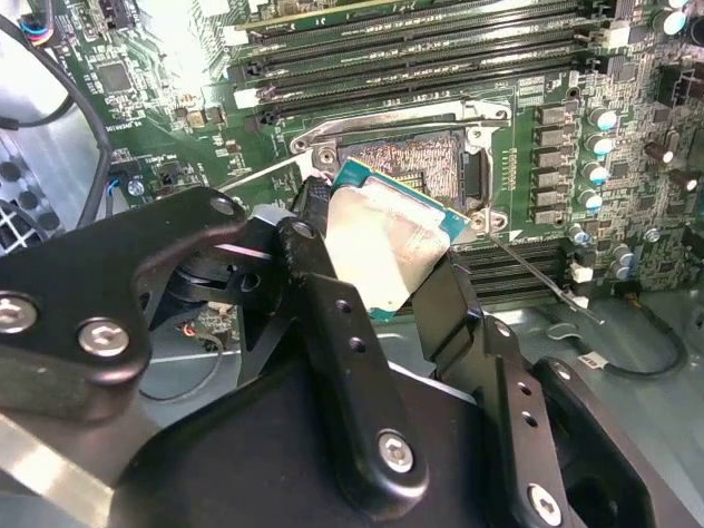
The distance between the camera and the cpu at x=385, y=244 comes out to 14.2 centimetres.
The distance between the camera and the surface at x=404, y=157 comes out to 20.9 centimetres.
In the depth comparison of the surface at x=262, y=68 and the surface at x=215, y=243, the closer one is the surface at x=215, y=243.
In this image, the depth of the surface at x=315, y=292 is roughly 8.6 centimetres.
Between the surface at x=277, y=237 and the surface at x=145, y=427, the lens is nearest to the surface at x=145, y=427.
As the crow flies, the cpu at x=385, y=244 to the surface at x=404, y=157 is 8.2 centimetres.
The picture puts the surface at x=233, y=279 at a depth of 10.3 centimetres.
